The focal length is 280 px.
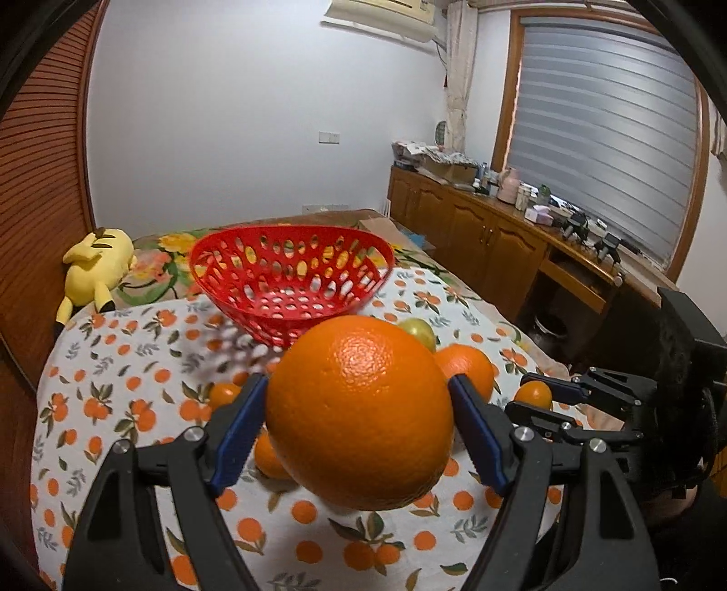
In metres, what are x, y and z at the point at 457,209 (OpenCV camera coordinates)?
(0.626, -0.605, 1.681)

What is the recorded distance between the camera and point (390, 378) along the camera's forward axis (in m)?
0.087

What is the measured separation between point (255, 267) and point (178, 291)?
2.097ft

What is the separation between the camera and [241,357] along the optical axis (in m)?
0.305

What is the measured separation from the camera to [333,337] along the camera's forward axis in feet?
0.320

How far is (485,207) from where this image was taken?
58.04 inches

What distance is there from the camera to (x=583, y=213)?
1.210 metres

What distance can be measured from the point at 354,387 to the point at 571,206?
1.937m

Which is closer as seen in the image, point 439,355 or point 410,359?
point 410,359

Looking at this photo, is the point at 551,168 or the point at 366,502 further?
the point at 551,168

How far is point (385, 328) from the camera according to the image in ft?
0.341

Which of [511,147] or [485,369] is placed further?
[511,147]

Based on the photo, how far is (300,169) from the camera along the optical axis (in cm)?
197.4

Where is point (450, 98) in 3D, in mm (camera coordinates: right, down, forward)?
(710, -1636, 1730)

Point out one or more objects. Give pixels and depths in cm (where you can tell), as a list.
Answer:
- cupboards (477,237): 157.6 cm
- big orange (359,423): 7.8 cm
- toy (96,268)

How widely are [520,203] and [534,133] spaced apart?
593 millimetres

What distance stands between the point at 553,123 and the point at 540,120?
0.107 metres

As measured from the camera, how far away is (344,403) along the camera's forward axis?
81mm
